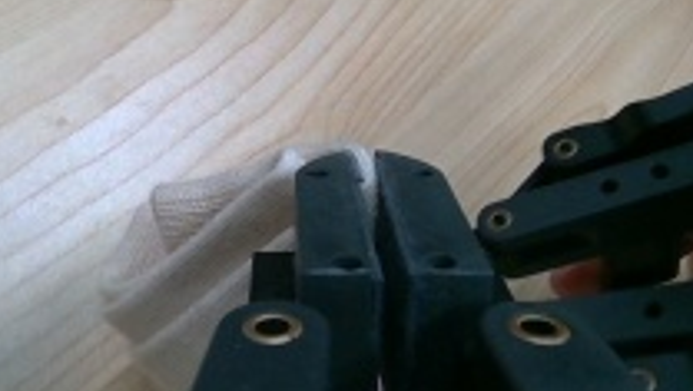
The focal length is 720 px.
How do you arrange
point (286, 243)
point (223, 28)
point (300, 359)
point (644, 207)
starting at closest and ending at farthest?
point (300, 359), point (286, 243), point (644, 207), point (223, 28)

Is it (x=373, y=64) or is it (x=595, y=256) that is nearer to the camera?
(x=595, y=256)

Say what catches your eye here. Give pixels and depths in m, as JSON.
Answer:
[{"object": "cloth", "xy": [210, 236], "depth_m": 0.121}]

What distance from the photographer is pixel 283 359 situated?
0.212 feet

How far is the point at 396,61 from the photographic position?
242 mm

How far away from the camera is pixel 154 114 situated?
0.193m

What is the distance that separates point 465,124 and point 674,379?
0.404 feet

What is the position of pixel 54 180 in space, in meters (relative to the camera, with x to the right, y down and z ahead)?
(-0.072, -0.004, 0.171)

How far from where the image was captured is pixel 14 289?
0.155m

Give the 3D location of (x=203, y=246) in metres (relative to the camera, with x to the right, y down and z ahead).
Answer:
(-0.024, 0.009, 0.121)

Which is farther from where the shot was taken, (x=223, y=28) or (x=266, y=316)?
(x=223, y=28)

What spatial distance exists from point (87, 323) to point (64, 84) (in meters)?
0.067

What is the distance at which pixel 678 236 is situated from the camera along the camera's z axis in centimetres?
15.6

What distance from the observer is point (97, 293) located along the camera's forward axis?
0.533ft

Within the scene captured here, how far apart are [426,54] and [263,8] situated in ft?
0.193

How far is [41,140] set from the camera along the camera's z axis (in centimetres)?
17.5

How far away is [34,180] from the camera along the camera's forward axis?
16.9 cm

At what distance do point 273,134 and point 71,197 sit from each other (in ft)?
0.198
